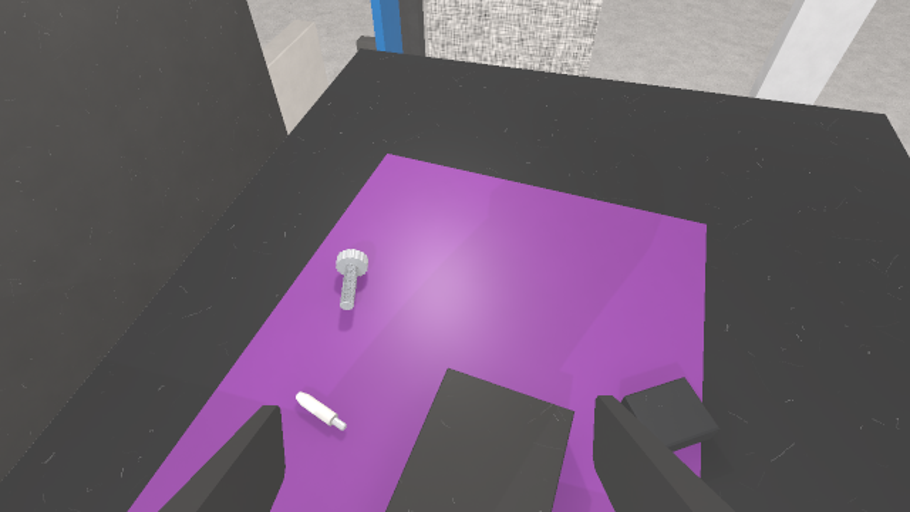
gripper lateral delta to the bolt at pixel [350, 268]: 78 millimetres to the left.
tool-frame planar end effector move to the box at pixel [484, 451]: 29 millimetres to the right; 125 millimetres down.
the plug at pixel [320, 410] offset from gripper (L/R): 87 millimetres to the left.
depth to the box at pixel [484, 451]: 313 millimetres.
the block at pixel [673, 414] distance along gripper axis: 222 millimetres.
